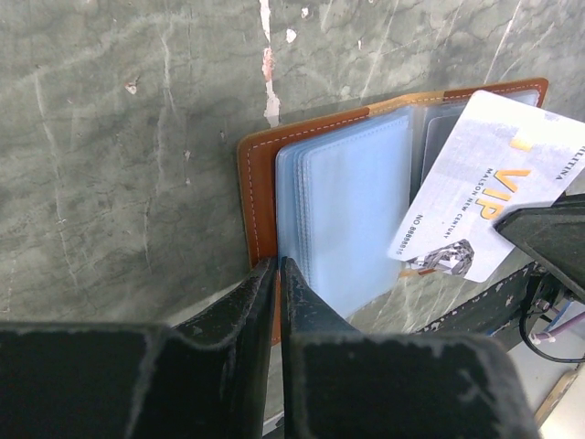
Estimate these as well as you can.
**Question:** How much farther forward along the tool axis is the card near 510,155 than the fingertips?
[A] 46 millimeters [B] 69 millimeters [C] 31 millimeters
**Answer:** C

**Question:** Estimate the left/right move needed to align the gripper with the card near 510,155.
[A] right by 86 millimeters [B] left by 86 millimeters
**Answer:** A

